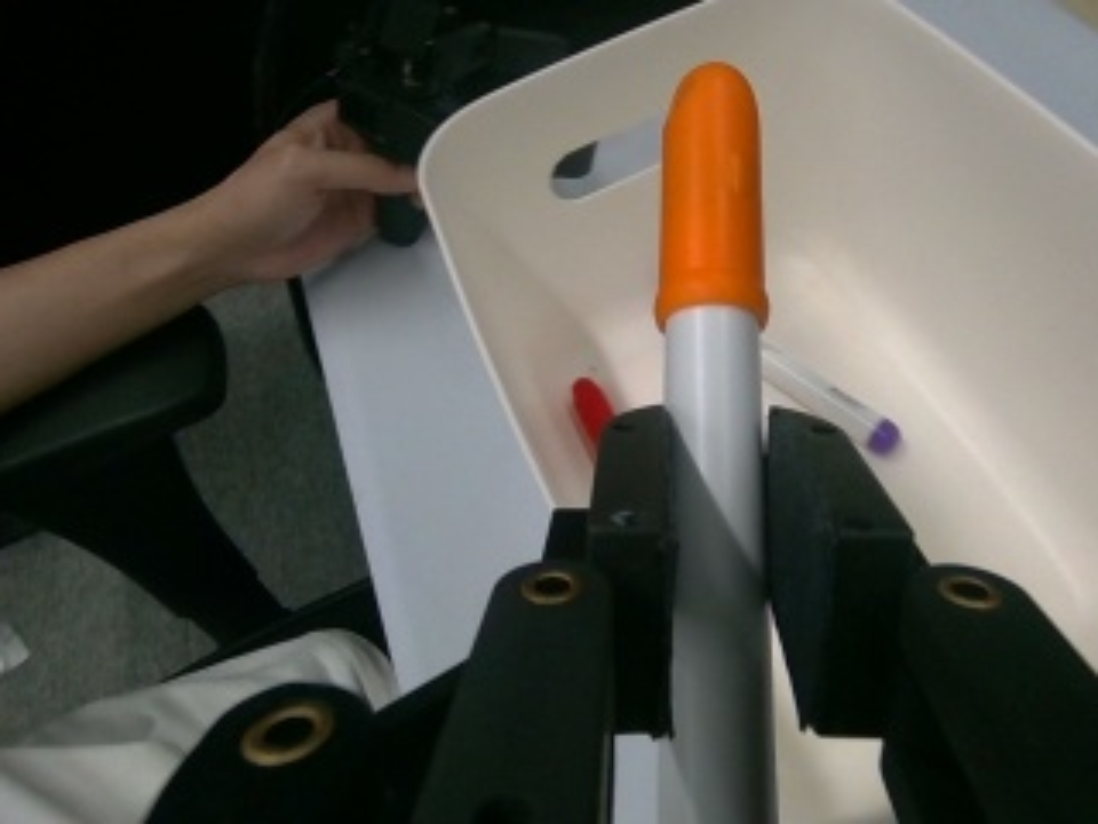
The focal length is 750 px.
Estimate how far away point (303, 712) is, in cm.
5.8
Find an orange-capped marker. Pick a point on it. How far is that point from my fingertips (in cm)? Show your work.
Where the fingertips would meet: at (700, 455), depth ~ 11.2 cm
Orange-capped marker: at (708, 135), depth ~ 14.1 cm
Forward = object depth - fingertip depth = 14.1 - 11.2 = 2.9 cm
Right of the fingertips ~ 0.4 cm
Down from the fingertips ~ -5.9 cm
Straight-line distance = sqrt(forward**2 + right**2 + down**2) = sqrt(2.9**2 + 0.4**2 + (-5.9)**2) = 6.6 cm
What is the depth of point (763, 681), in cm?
9.1
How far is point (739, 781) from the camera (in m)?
0.086
